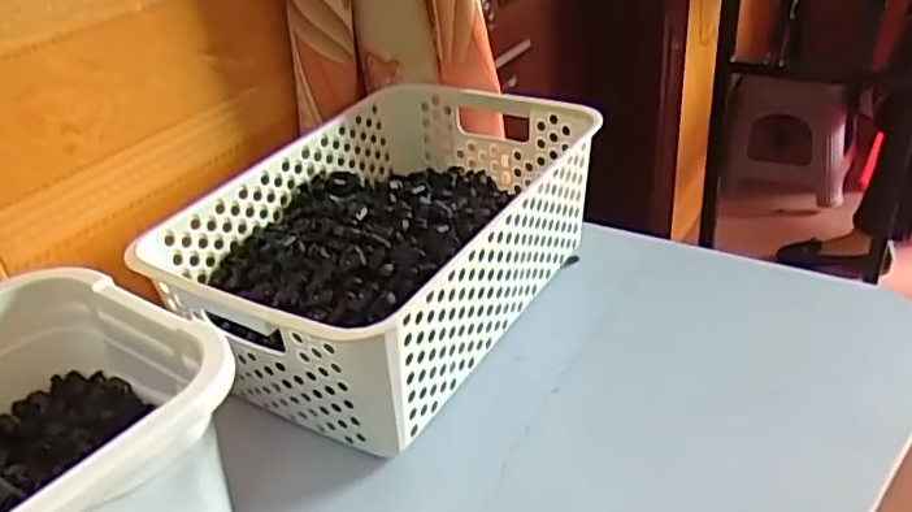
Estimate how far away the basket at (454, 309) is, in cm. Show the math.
Endpoints: (240, 396), (586, 107)
Actual size ~ 33.0 cm
Size in pixels = sqrt((586 - 240)**2 + (396 - 107)**2) = 451 px
Focal length ~ 770 px
Distance = focal length * actual size / size in pixels = 770 * 33.0 / 451 = 56.3 cm
